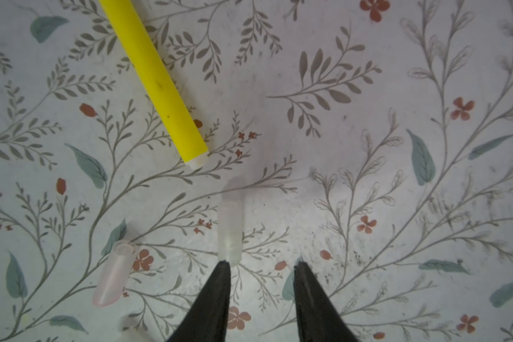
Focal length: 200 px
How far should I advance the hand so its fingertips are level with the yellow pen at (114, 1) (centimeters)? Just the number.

6.5

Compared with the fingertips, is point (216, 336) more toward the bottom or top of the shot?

bottom

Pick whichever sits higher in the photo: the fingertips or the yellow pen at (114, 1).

the yellow pen at (114, 1)

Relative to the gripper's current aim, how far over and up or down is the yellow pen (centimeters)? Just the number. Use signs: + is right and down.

-7.5, -11.1

